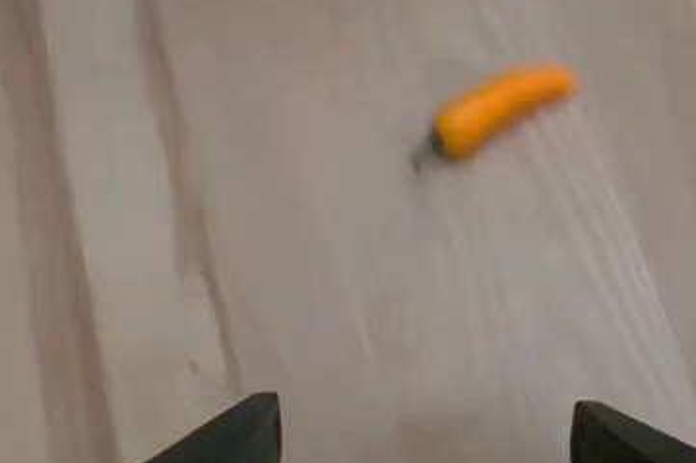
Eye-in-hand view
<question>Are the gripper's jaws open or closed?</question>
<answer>Open</answer>
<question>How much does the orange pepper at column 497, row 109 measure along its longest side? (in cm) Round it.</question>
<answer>The length of the orange pepper at column 497, row 109 is about 6 centimetres.</answer>
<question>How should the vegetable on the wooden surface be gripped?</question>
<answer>Gently, across the middle of its body</answer>
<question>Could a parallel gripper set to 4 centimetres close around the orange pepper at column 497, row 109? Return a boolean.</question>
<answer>True</answer>
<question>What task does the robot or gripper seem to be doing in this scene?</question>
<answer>The open gripper seems to be getting ready to pick up the orange pepper.</answer>
